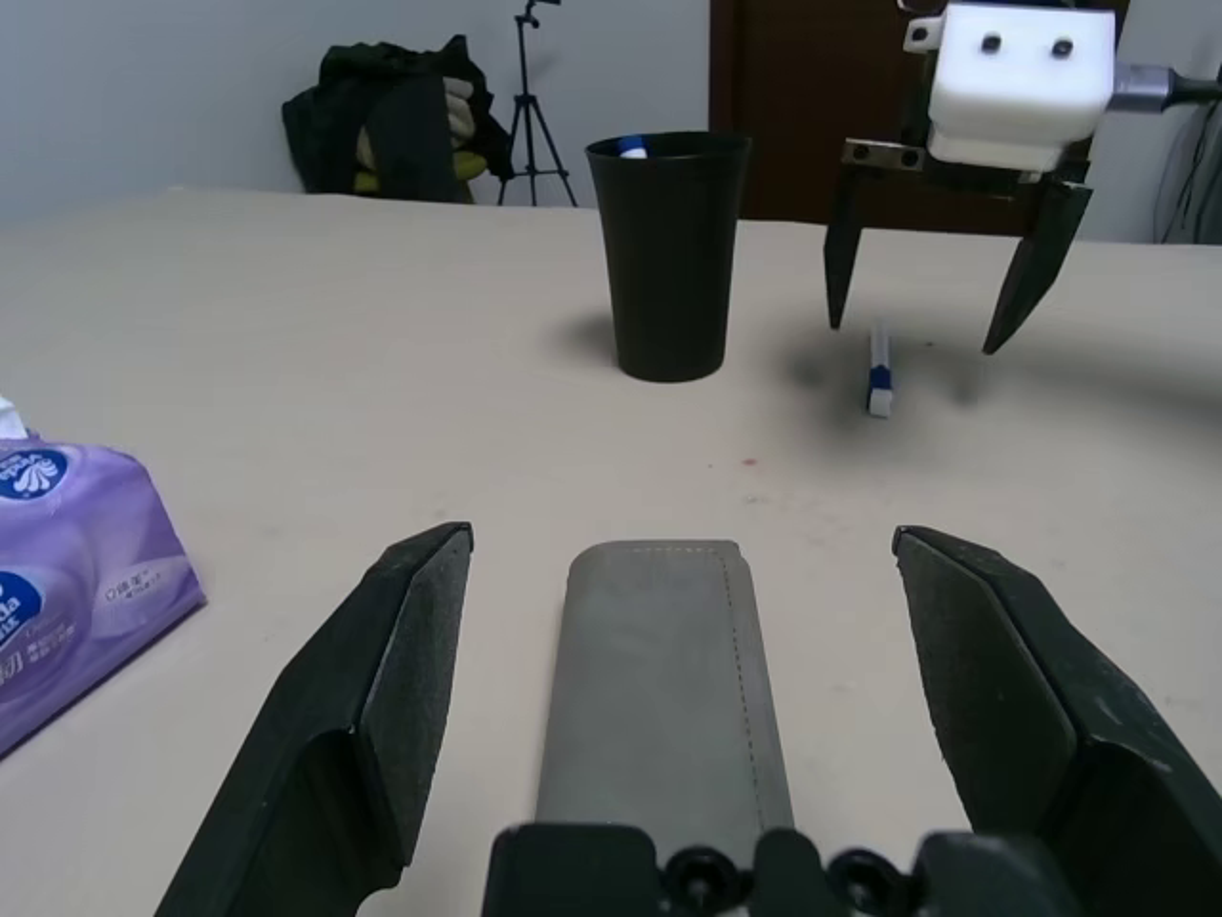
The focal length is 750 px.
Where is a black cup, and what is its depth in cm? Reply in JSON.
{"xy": [669, 205], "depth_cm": 34.9}
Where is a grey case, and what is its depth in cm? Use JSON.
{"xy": [663, 744], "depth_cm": 17.7}
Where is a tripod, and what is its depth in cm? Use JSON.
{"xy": [527, 109], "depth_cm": 232.8}
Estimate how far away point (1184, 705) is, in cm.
20.7
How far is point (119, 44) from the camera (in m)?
1.370
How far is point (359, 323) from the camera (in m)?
0.520
